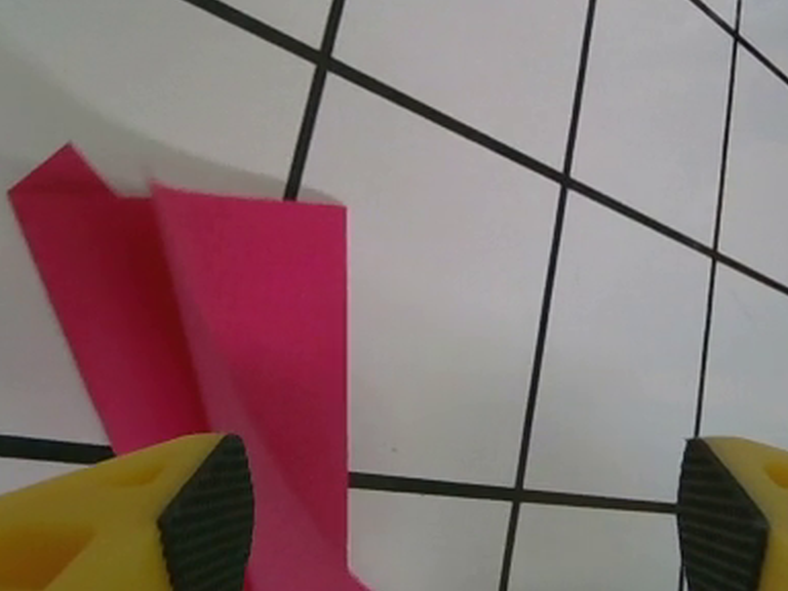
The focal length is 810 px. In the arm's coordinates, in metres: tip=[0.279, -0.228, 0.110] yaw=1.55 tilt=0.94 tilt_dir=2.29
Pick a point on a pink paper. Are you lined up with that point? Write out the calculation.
Pink paper: pixel (200, 304)
Where the gripper would land, going straight down: (112, 386)
Offset right in the picture ≈ 0.018 m
Offset up in the picture ≈ 0.016 m
Picture right, in the arm's axes = (cos(yaw), sin(yaw)) = (cos(1.55), sin(1.55)) = (0.021, 1.000)
Picture up, in the arm's axes = (-sin(yaw), cos(yaw)) = (-1.000, 0.021)
Move = offset right × picture right + offset up × picture up = 0.018 × (0.021, 1.000) + 0.016 × (-1.000, 0.021) = (-0.016, 0.018) m
New position = tip + move = (0.279, -0.228) + (-0.016, 0.018) = (0.263, -0.210) m
Length of the move = √((-0.016)² + 0.018²) = 0.024 m
Lined up (within 0.02 m)? 0.024 ≥ 0.02, so no
